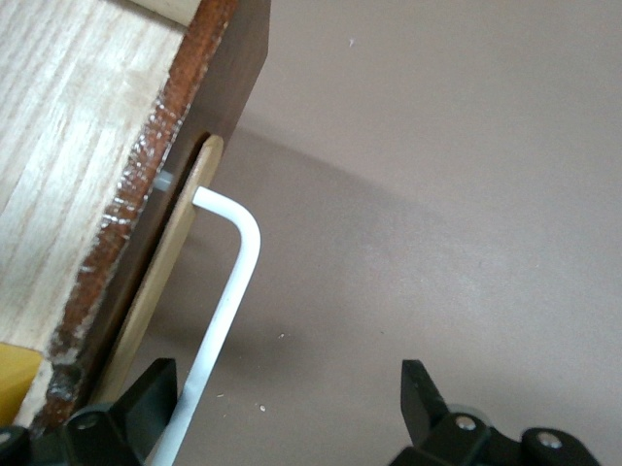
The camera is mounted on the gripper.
1. How far would the fingers have to move in a straight line to touch the smooth yellow block at 20,363? Use metres. Tell me briefly.
The smooth yellow block at 20,363 is 0.112 meters away.
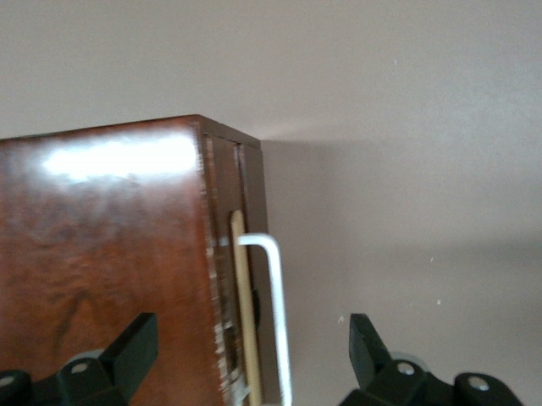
2. How far would the fingers have to move in a straight line to touch the handle at 266,241? Use metres. Tell me briefly.
The handle at 266,241 is 0.106 meters away.
